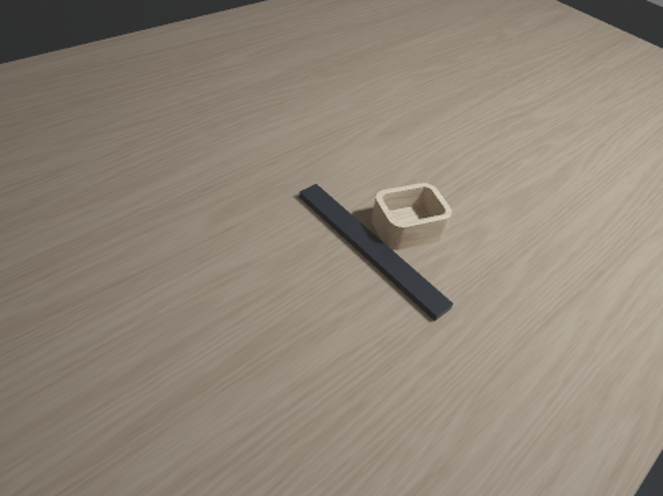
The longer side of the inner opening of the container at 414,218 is 7.1 cm.
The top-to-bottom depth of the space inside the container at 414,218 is 3.3 cm.
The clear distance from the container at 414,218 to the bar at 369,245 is 0.6 cm.
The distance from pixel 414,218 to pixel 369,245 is 8.5 cm.
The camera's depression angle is 48 degrees.
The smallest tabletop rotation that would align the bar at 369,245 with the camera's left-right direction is 50 degrees.
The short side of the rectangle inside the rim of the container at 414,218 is 5.3 cm.
